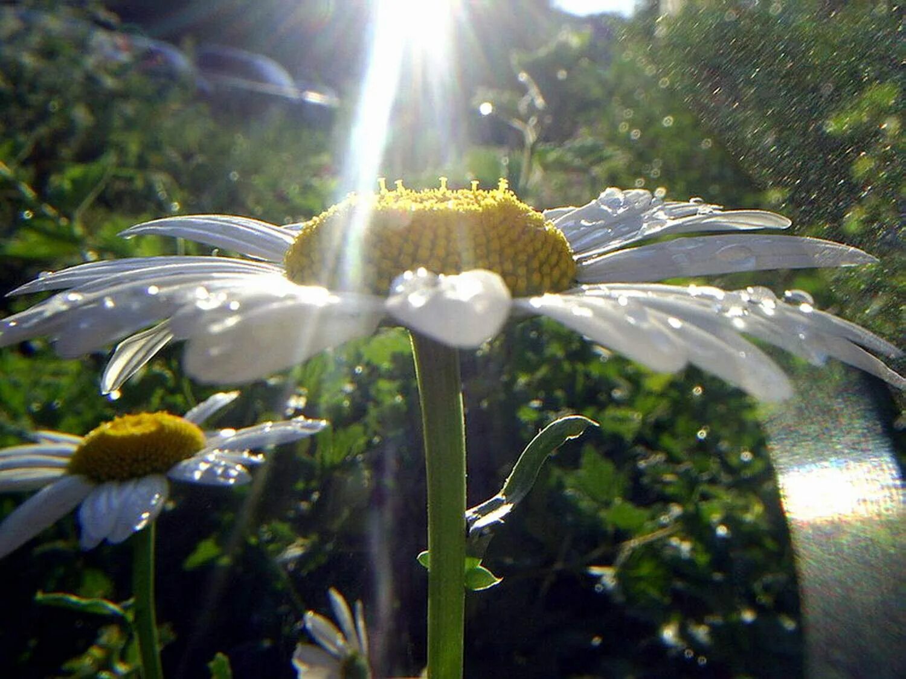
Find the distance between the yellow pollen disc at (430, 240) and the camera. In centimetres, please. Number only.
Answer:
8.5
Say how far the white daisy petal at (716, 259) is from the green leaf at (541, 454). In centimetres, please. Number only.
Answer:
1.7
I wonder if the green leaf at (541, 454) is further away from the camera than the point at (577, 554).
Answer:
no
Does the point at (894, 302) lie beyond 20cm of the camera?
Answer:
no
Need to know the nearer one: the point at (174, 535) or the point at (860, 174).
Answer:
point at (860, 174)
